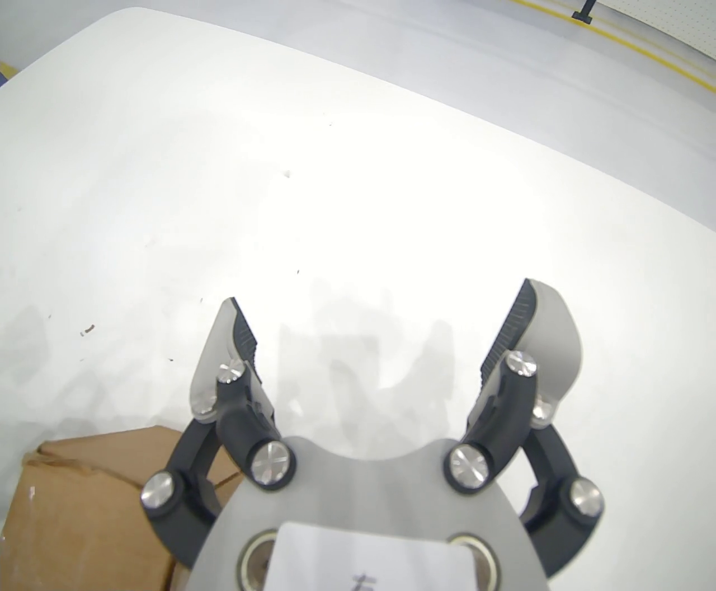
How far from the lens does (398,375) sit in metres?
0.19

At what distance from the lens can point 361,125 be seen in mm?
293

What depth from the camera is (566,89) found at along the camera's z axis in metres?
1.47

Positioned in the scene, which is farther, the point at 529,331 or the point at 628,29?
the point at 628,29

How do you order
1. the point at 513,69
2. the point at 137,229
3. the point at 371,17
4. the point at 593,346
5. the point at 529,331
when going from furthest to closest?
the point at 371,17
the point at 513,69
the point at 137,229
the point at 593,346
the point at 529,331

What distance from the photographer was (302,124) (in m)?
0.29

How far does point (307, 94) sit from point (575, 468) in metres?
0.39

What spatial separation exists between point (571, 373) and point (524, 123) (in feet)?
5.57

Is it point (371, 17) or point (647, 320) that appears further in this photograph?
point (371, 17)

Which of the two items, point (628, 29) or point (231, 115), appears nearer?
point (231, 115)

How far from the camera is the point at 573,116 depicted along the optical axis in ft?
4.51

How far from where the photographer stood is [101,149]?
269mm

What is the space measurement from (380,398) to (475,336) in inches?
3.36

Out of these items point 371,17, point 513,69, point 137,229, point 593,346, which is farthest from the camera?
point 371,17

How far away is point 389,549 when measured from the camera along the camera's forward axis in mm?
46

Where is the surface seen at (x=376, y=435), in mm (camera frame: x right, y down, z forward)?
(8, 101, 176)

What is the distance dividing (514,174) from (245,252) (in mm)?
271

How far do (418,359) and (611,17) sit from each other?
314.0cm

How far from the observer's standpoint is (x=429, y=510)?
5.0cm

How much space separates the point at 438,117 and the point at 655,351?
0.992ft

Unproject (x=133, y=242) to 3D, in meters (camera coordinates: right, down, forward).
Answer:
(-0.205, -0.035, 0.226)

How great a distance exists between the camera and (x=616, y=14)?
1.75 m

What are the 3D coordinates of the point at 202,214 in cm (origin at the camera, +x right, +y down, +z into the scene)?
(-14.8, -6.3, 24.0)
